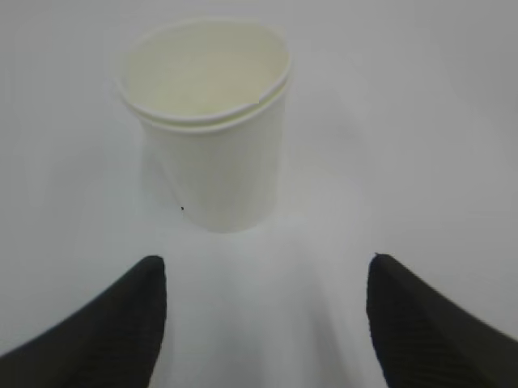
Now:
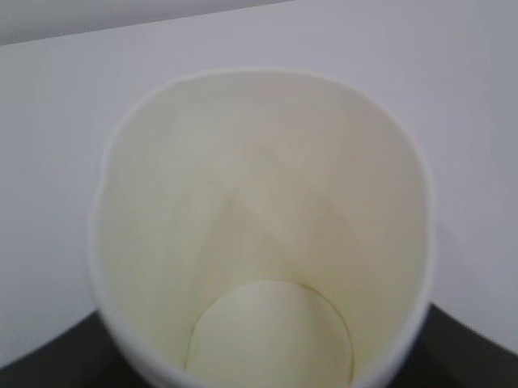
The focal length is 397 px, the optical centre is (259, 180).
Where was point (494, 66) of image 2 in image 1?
[472, 19]
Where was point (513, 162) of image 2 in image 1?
[458, 86]
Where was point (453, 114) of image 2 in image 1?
[427, 53]
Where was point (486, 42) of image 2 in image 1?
[475, 0]
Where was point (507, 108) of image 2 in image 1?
[470, 51]
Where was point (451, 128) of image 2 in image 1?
[421, 63]
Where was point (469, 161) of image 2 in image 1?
[426, 84]
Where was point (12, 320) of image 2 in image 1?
[126, 154]
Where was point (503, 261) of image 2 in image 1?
[426, 142]
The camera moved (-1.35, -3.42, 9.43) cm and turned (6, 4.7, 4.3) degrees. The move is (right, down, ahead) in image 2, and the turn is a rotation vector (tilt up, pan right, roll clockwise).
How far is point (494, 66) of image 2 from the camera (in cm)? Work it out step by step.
Same point in image 1: (472, 19)
Lens distortion: small
Without the rotation = (472, 19) rotated by (-6, -4.7, -4.3) degrees = (415, 58)
Disparity in x = 415 − 494 = -79 px
Pixels from centre = 415 − 259 = 156 px
Depth = (focal length × move right − pixels from centre × move ahead) ÷ disparity = (397 × (-1.35) − 156 × 9.43) ÷ (-79) = (-535.95 − 1471.08) ÷ (-79) = -2007.03 ÷ (-79) = 25.4 cm
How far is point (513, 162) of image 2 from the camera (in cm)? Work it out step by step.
Same point in image 1: (458, 86)
Lens distortion: small
Without the rotation = (458, 86) rotated by (-6, -4.7, -4.3) degrees = (410, 119)
Disparity in x = 410 − 513 = -103 px
Pixels from centre = 410 − 259 = 151 px
Depth = (focal length × move right − pixels from centre × move ahead) ÷ disparity = (397 × (-1.35) − 151 × 9.43) ÷ (-103) = (-535.95 − 1423.93) ÷ (-103) = -1959.88 ÷ (-103) = 19.0 cm
